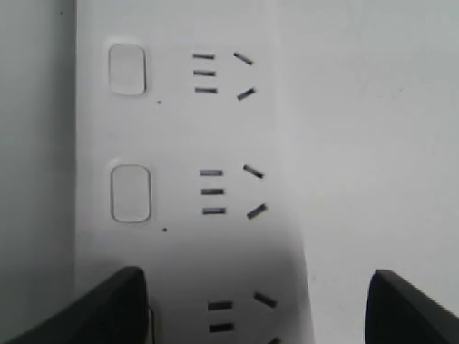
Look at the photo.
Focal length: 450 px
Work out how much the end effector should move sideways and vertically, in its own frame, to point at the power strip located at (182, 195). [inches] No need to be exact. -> left: 1, up: 1
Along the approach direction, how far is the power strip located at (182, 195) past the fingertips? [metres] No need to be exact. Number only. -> 0.03
